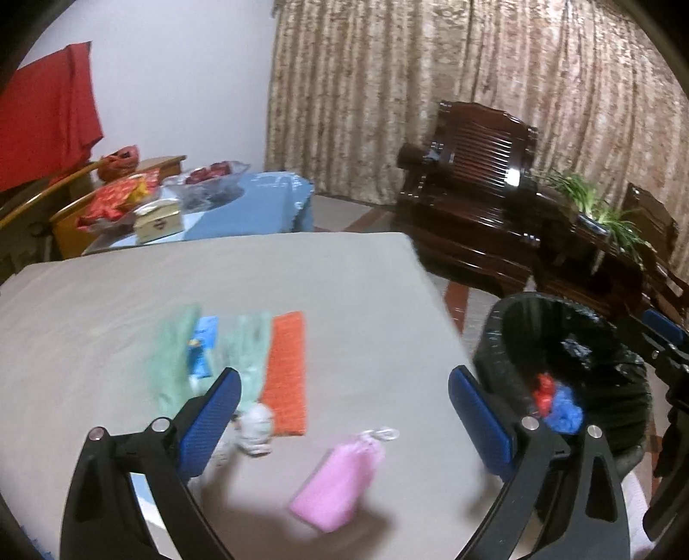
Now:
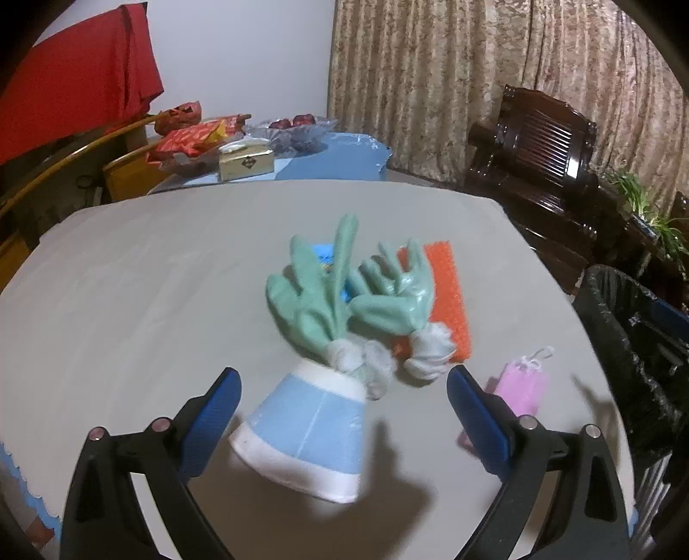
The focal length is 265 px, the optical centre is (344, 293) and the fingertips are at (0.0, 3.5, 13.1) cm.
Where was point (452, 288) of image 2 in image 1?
[292, 365]
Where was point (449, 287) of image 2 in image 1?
[289, 364]
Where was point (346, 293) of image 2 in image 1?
[204, 370]
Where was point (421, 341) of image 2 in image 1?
[242, 423]
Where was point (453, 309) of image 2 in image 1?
[287, 387]
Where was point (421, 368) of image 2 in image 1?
[245, 446]
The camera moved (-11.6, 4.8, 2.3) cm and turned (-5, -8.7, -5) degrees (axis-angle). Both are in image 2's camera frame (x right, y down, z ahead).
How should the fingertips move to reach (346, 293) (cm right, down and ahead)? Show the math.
Same point in image 1: (204, 370)
Lens distortion: too large to triangulate
Depth: about 24.4 cm
Right of the camera = (x - centre x) * depth / focal length = (346 - 344) * 24.4 / 265 = 0.2 cm
Down from the camera = (y - centre y) * depth / focal length = (293 - 293) * 24.4 / 265 = 0.0 cm
Offset = (right, down, depth) - fingertips = (0.2, 0.0, 24.4) - (0.0, 3.5, 13.1) = (0.2, -3.5, 11.3) cm
Between the fingers? no
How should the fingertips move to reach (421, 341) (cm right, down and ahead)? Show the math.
Same point in image 1: (242, 423)
Lens distortion: too large to triangulate
Depth: about 17.7 cm
Right of the camera: about 5.4 cm
Down from the camera: about 3.4 cm
Offset = (right, down, depth) - fingertips = (5.4, 3.4, 17.7) - (0.0, 3.5, 13.1) = (5.4, -0.1, 4.6) cm
Between the fingers? no
